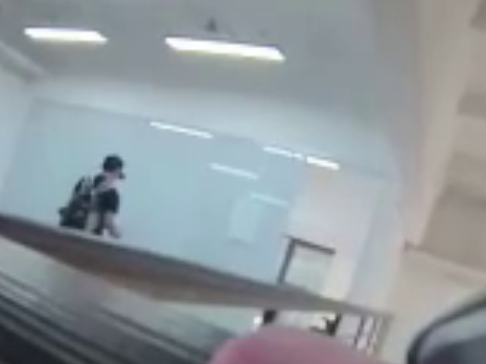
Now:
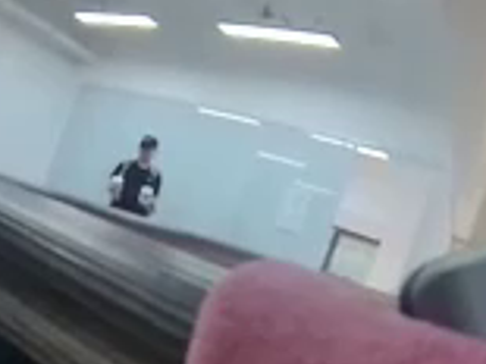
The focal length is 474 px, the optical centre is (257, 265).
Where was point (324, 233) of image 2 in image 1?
[278, 244]
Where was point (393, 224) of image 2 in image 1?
[345, 232]
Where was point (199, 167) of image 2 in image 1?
[151, 180]
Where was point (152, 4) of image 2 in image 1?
[101, 19]
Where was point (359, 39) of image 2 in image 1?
[302, 51]
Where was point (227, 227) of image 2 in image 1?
[183, 240]
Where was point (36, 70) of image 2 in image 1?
out of view
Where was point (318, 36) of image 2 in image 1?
[262, 48]
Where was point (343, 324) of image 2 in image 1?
moved
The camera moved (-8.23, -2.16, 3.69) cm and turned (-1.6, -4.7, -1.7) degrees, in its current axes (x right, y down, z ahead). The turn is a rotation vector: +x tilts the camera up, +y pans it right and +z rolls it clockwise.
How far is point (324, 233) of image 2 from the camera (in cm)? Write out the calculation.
In image 1: (278, 244)
Lens distortion: small
Without the rotation = (278, 244) rotated by (1.6, 4.7, 1.7) degrees = (318, 232)
Shift in x = 318 - 324 = -6 px, too small to triangulate
Depth ≈ 473.2 cm
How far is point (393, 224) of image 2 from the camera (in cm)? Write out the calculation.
In image 1: (345, 232)
Lens distortion: small
Without the rotation = (345, 232) rotated by (1.6, 4.7, 1.7) degrees = (387, 221)
Shift in x = 387 - 393 = -6 px, too small to triangulate
Depth ≈ 462.6 cm
